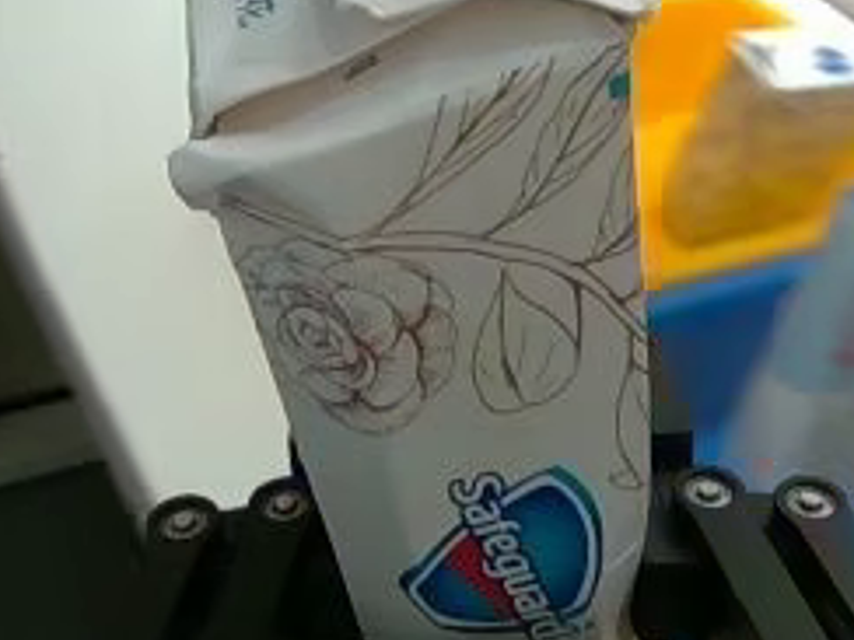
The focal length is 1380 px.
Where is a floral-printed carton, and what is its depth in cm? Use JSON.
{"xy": [411, 8], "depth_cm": 10.6}
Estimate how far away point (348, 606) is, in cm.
14.9
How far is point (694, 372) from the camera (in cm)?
47.6
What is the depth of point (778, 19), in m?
0.646
